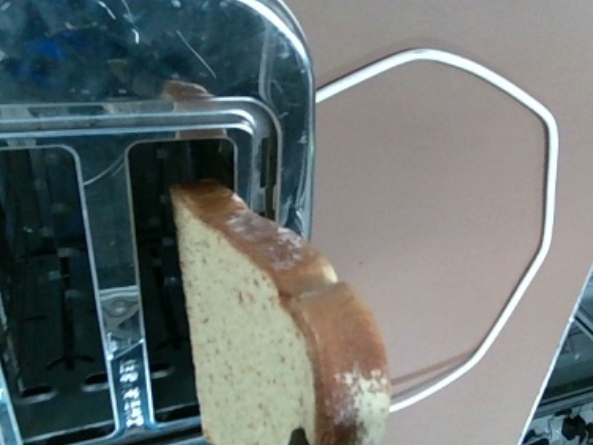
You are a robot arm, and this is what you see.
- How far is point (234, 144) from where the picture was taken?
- 22.3cm
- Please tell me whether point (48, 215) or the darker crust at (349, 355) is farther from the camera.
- Point (48, 215)
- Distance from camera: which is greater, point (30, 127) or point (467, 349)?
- Point (467, 349)
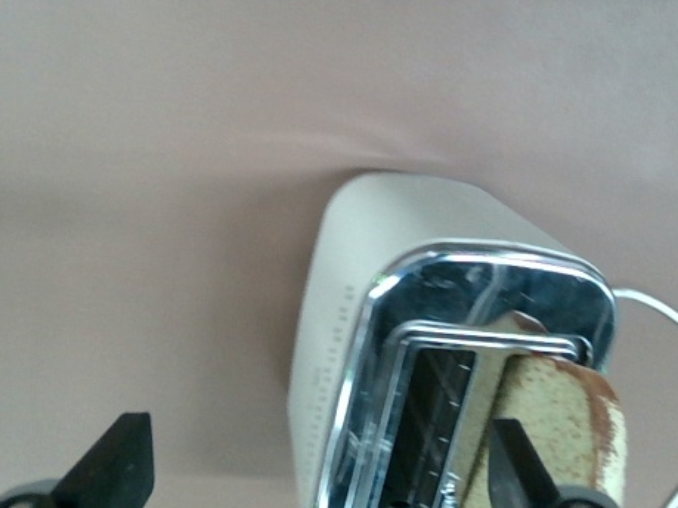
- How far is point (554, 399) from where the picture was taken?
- 29.4cm
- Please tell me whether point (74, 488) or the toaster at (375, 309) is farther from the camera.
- The toaster at (375, 309)
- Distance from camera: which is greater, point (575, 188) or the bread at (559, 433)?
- Point (575, 188)
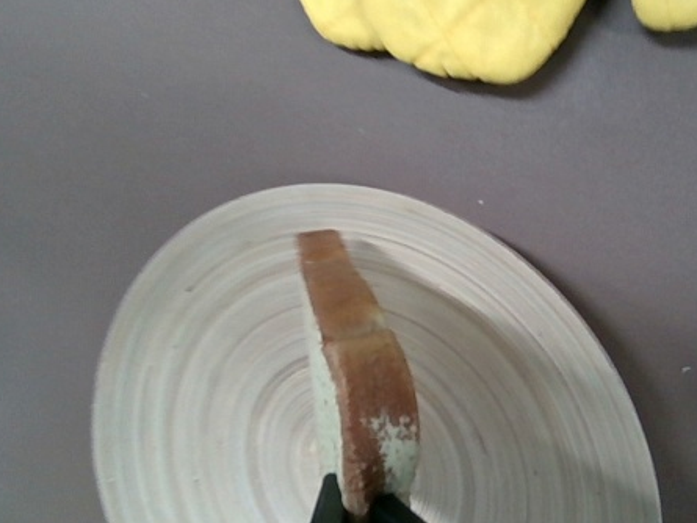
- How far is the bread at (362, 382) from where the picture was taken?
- 13.7cm
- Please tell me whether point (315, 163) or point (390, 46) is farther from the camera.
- Point (315, 163)
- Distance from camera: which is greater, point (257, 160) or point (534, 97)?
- Point (257, 160)
